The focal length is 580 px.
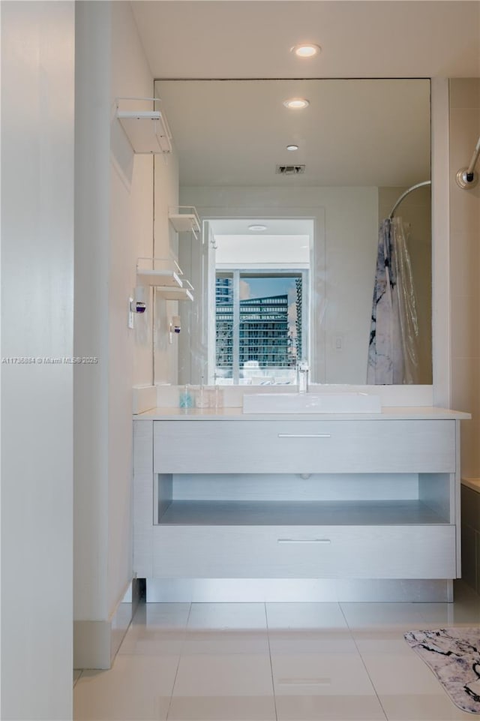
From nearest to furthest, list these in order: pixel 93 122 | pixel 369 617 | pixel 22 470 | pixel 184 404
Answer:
1. pixel 22 470
2. pixel 93 122
3. pixel 369 617
4. pixel 184 404

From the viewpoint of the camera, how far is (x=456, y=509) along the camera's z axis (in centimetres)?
237

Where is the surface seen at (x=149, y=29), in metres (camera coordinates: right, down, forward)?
(-0.36, -1.34, 2.36)

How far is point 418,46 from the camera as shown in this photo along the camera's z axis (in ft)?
8.21

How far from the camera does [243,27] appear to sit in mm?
2338

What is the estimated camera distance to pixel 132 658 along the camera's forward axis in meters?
1.97

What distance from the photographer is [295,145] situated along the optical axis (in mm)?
2834

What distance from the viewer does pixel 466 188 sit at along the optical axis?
110 inches

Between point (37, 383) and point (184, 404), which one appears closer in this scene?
point (37, 383)

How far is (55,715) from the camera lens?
3.45 feet

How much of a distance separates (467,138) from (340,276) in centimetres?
89

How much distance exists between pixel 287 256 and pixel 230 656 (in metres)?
1.74

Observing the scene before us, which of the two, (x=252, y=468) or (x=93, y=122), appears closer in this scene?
(x=93, y=122)

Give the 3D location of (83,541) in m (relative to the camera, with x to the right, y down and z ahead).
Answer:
(-0.52, 0.60, 1.93)

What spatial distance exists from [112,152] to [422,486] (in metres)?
2.00

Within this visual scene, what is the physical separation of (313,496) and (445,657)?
3.16ft

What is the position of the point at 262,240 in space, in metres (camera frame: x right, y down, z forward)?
(0.11, -0.58, 2.80)

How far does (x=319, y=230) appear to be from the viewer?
2828 millimetres

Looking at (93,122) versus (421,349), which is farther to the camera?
(421,349)

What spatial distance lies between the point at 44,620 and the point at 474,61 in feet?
9.18

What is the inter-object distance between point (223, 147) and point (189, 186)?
251 mm

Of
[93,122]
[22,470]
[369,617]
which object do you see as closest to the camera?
[22,470]

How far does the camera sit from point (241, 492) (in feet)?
9.14
